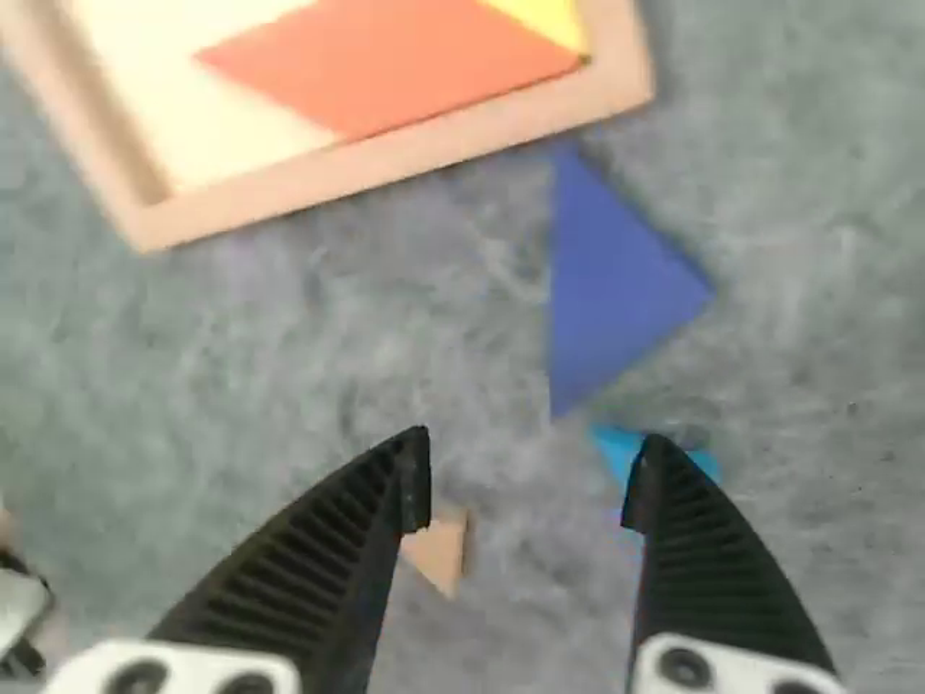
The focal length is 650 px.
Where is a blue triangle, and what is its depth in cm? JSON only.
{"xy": [614, 289], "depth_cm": 15.0}
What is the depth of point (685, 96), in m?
0.131
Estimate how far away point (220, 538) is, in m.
0.219
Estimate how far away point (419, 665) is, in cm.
23.7
